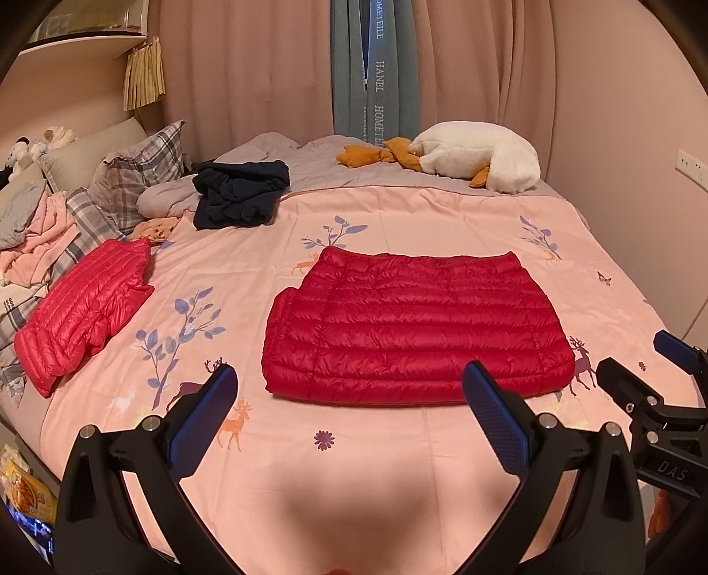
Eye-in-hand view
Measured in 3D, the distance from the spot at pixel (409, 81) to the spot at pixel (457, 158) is 66 cm.
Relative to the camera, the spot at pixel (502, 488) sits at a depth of 21 cm.
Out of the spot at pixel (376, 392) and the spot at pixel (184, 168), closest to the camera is the spot at pixel (376, 392).
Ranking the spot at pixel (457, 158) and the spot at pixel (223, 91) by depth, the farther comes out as the spot at pixel (223, 91).
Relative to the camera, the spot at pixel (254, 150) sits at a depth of 115 cm.
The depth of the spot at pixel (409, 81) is 106 cm.
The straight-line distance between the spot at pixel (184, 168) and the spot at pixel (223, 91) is 48 cm.
